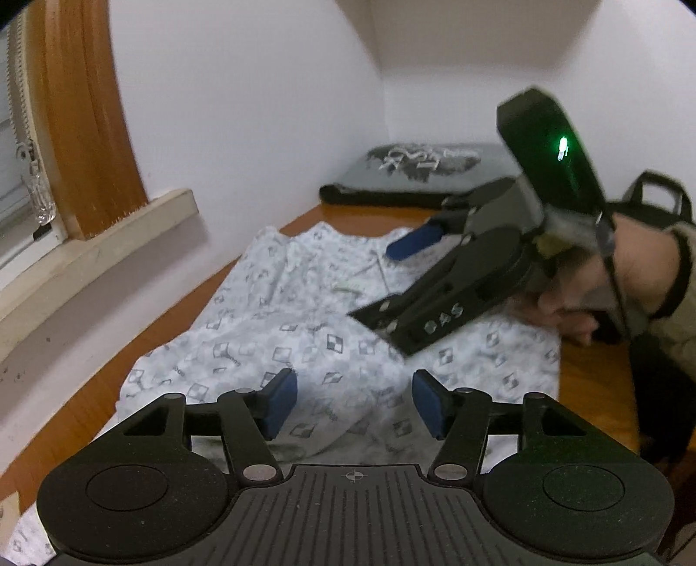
How far back from the lens is the surface at [167, 181]?
(A) 47.0cm
(B) 16.5cm
(C) 27.8cm
C
Need depth of the surface at [594, 133] from the camera.
(A) 21.2cm
(B) 45.5cm
(C) 66.6cm
(D) 31.1cm
B
Quick one: depth of the surface at [348, 85]?
(A) 23.5cm
(B) 51.2cm
B
Is the gap between the camera and the surface at [209, 257] smaller than 20cm?
(A) Yes
(B) No
B
